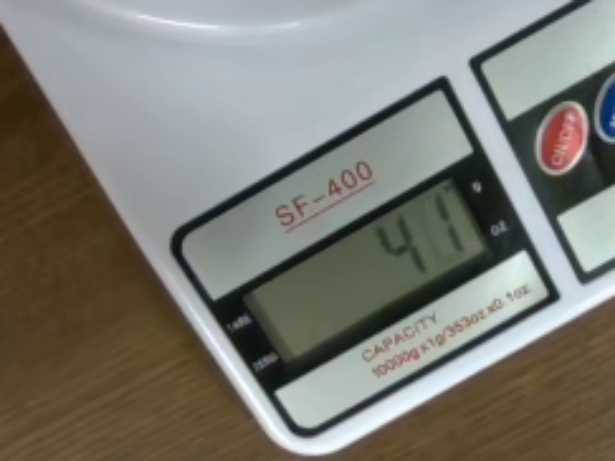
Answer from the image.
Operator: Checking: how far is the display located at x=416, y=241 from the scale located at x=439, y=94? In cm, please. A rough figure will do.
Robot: around 3 cm
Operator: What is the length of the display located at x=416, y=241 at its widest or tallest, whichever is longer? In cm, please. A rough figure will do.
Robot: around 5 cm
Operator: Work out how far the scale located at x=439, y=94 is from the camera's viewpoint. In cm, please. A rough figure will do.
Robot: around 17 cm
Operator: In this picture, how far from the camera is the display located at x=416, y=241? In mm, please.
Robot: around 180 mm
